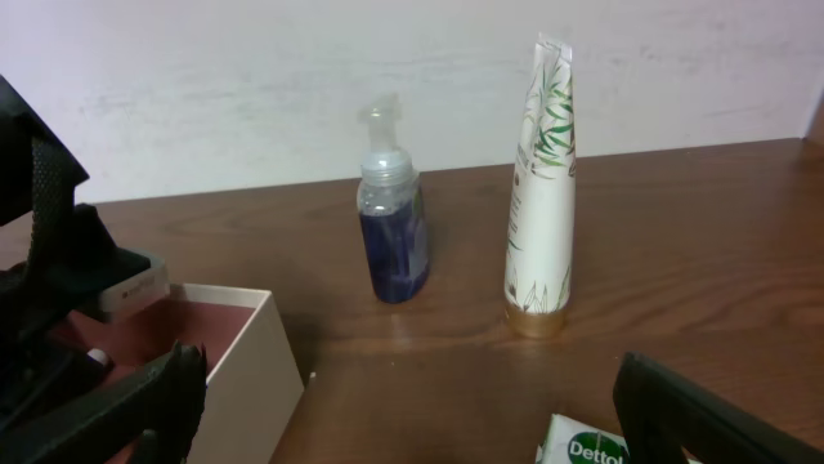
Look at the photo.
How far left or right should I steer the arm to line up with the small green-and-white Dettol packet (cm)? No need to be exact. Just the number. Count right as positive.

+9

How far apart are the jaw tips and the bottle seen at (x=390, y=200) (cm)? No need to be exact. Just the number.

24

Estimate how far from the lens the small green-and-white Dettol packet is. (in cm) No need to be exact. Just the number.

22

